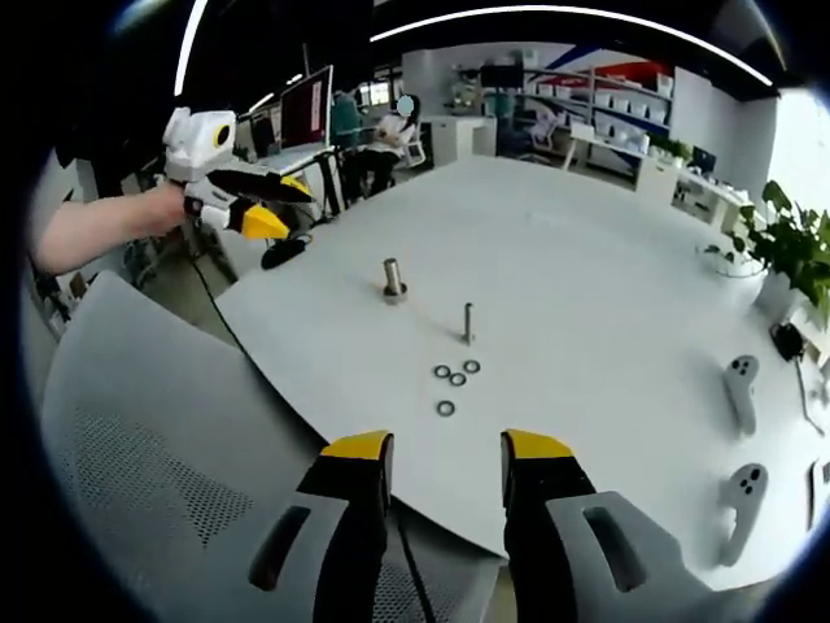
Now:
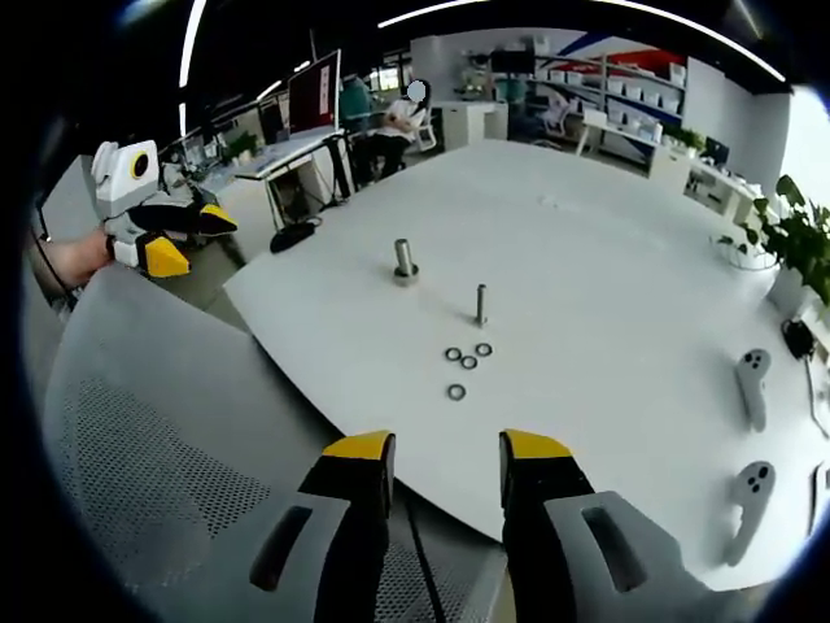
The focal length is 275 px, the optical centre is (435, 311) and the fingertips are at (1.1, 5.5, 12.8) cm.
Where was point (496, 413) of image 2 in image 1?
[486, 425]
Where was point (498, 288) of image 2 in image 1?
[486, 305]
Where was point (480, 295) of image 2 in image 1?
[467, 313]
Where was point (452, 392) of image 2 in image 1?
[442, 409]
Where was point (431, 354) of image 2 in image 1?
[420, 372]
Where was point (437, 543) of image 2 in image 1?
[428, 553]
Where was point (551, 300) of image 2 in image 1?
[538, 315]
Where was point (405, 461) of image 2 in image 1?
[397, 474]
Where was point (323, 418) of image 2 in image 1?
[314, 433]
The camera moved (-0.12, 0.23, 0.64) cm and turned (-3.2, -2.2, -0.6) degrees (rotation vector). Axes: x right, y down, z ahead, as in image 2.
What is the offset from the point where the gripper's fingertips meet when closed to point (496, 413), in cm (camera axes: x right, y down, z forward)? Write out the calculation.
In image 1: (486, 425)
Lens distortion: small
Corrected for the turn = (486, 425) rotated by (3.2, 2.2, 0.6) degrees = (495, 409)
Parallax in y = 409 - 413 = -4 px, too small to triangulate
Depth by eye ~ 24.8 cm
Right of the camera ~ 5.8 cm
Down from the camera ~ 9.8 cm
Offset = (right, down, depth) - fingertips = (5.8, 9.8, 24.8) - (1.1, 5.5, 12.8) = (4.7, 4.3, 12.0) cm
Is that point where the fingertips would close? no
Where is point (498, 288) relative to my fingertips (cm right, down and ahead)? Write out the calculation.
In image 1: (486, 305)
Lens distortion: small
Corrected for the turn = (486, 305) rotated by (3.2, 2.2, 0.6) degrees = (497, 290)
Parallax in y = 290 - 288 = 2 px, too small to triangulate
Depth by eye ~ 36.5 cm
Right of the camera ~ 8.6 cm
Down from the camera ~ -3.1 cm
Offset = (right, down, depth) - fingertips = (8.6, -3.1, 36.5) - (1.1, 5.5, 12.8) = (7.5, -8.6, 23.7) cm
Is that point where the fingertips would close? no
